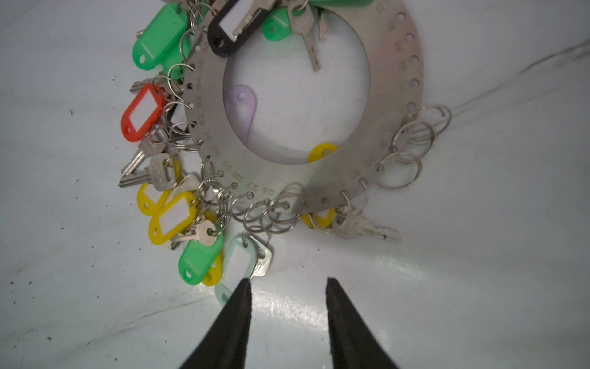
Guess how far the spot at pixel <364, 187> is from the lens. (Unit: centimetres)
11.5cm
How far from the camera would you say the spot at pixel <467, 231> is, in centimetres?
11.2cm
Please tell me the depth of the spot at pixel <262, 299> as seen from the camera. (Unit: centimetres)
14.0cm
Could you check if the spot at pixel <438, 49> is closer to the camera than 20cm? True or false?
True
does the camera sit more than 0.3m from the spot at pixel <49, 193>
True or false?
False
